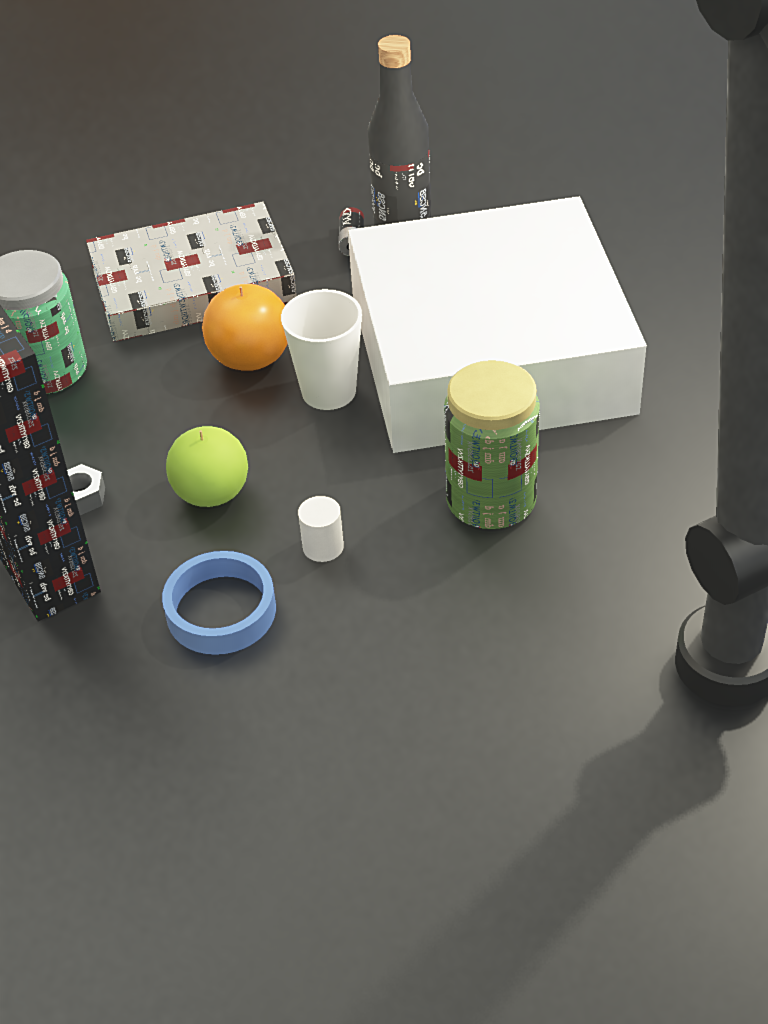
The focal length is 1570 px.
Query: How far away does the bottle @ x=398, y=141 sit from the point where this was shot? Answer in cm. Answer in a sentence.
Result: The distance from the camera to the bottle @ x=398, y=141 is 152 cm.
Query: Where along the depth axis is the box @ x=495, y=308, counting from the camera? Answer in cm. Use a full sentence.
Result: The distance between the camera and the box @ x=495, y=308 comes out to 143 cm.
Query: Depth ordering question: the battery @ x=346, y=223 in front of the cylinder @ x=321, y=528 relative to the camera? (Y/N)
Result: N
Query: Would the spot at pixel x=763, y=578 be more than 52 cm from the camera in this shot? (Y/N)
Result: Y
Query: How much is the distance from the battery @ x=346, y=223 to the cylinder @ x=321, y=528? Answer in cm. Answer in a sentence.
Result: A straight line from the battery @ x=346, y=223 to the cylinder @ x=321, y=528 would be 45 cm long.
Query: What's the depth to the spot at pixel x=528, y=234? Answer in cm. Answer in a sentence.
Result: Looking through the camera, the spot at pixel x=528, y=234 is about 150 cm away.
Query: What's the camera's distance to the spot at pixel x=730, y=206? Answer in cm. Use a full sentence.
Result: The distance between the camera and the spot at pixel x=730, y=206 comes out to 96 cm.
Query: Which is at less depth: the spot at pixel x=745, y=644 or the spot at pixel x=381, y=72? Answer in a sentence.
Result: Looking at the spot at pixel x=745, y=644 and the spot at pixel x=381, y=72, what sits nearer the lens is the spot at pixel x=745, y=644.
